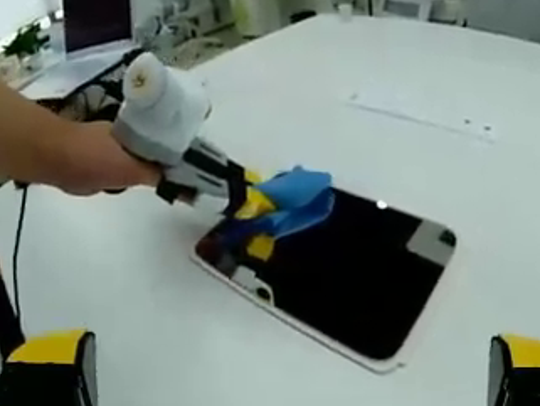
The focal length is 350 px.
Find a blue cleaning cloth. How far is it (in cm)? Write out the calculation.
Location: (301, 196)
Endpoints: (267, 181), (287, 235)
Apparent size = √((287 − 267)² + (235 − 181)²) = 58 px
Real size ≈ 5.9 cm
Distance = focal length × real size ÷ apparent size = 350 × 5.9 ÷ 58 = 35.6 cm
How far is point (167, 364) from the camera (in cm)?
25.9
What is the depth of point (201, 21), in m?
4.119
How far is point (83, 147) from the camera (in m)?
0.255
